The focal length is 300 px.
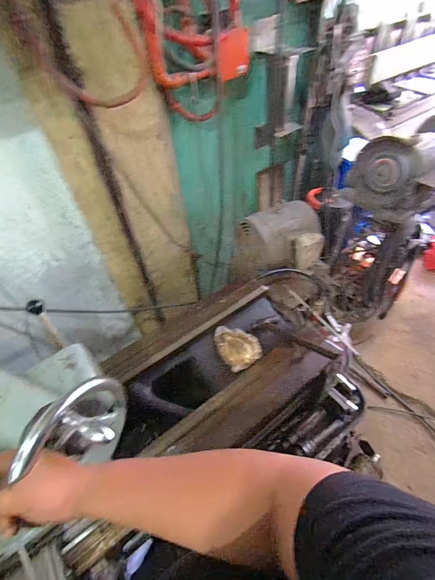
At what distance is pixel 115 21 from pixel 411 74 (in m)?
2.301

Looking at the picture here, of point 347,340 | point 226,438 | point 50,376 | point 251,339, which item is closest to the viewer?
point 50,376

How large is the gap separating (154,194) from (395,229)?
39.24 inches

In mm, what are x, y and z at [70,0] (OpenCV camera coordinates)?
(-323, -637, 665)

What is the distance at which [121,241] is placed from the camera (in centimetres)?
112.2

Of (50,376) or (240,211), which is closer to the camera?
(50,376)

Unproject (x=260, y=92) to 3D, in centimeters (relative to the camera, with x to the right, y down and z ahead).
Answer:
(16.0, -72.8, 111.5)

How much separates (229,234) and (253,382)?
34.98 inches

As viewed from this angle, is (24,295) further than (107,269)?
No

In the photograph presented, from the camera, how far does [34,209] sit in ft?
3.148

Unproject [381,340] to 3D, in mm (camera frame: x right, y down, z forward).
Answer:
(876, 272, 1617)

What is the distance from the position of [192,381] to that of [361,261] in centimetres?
104.5

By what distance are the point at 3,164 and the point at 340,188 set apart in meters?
1.245

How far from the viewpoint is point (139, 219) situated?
108.1cm

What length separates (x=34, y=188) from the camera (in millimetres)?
929

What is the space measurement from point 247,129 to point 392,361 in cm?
135.0

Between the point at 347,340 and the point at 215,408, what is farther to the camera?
the point at 347,340

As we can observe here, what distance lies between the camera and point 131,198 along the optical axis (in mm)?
1013

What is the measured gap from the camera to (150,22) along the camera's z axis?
71.7 centimetres

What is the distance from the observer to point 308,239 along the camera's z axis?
44.51 inches

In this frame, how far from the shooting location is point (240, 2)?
0.913m

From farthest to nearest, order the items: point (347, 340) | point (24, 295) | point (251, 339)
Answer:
point (347, 340) > point (24, 295) > point (251, 339)

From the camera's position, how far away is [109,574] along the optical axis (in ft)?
1.953
